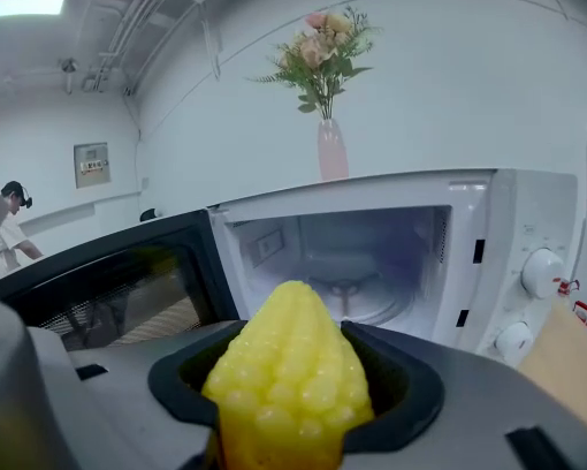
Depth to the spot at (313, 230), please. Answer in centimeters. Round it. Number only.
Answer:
50
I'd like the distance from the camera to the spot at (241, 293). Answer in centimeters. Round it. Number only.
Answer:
28
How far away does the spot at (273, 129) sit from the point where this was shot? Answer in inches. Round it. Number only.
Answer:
38
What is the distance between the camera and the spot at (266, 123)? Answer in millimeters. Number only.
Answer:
974
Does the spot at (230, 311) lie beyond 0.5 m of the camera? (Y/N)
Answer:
N
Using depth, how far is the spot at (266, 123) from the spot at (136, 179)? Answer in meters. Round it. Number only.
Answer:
2.21
